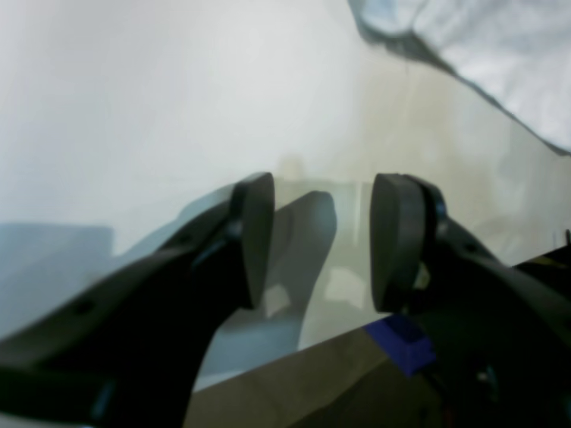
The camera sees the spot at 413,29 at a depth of 5.3in.
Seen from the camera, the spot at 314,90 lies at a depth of 5.1in.
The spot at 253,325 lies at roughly 5.9in from the camera.
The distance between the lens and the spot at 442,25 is 5.4in.
